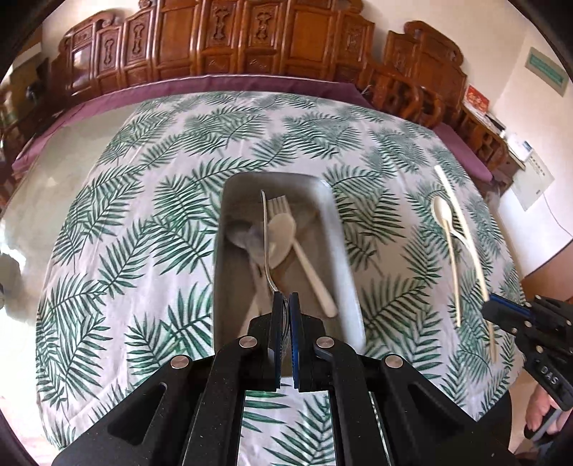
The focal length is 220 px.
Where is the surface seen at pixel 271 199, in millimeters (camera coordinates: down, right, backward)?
(-52, -17, -255)

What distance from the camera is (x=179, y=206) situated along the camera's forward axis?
0.27m

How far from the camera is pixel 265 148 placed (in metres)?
0.35

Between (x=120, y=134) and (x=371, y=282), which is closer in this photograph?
(x=371, y=282)

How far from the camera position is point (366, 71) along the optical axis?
33.88 inches

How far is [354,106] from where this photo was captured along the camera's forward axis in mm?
535

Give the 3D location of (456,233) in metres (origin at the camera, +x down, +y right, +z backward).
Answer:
(-0.018, 0.302, -0.307)

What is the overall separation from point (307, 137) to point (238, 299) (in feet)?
1.09

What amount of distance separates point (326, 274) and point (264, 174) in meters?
0.14

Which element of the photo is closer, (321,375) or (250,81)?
(321,375)

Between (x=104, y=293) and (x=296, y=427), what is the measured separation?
0.26 meters

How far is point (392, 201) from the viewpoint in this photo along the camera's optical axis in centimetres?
33.5

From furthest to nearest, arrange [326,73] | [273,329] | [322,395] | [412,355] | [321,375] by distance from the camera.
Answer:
[326,73], [412,355], [322,395], [273,329], [321,375]

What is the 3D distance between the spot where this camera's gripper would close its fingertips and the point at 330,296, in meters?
0.11

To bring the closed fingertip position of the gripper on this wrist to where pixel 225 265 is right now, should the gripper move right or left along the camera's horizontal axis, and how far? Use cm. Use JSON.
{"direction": "left", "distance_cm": 6.4}

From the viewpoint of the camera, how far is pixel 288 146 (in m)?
0.37

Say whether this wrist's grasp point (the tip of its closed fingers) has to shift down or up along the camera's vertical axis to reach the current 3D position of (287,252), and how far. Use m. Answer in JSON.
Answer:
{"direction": "up", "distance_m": 0.026}

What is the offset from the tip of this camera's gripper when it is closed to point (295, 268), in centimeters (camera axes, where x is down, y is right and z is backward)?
(-0.8, 1.0, -11.4)

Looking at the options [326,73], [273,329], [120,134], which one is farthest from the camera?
[326,73]

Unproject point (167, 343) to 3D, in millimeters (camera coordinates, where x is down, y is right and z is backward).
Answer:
(100, -120, -182)

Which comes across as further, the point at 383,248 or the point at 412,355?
the point at 383,248

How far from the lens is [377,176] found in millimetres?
364

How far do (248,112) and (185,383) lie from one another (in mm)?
496

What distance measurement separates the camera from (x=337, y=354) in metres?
0.07

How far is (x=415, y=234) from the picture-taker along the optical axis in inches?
12.07

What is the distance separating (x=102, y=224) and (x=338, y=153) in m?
0.41

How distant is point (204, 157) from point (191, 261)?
0.609ft
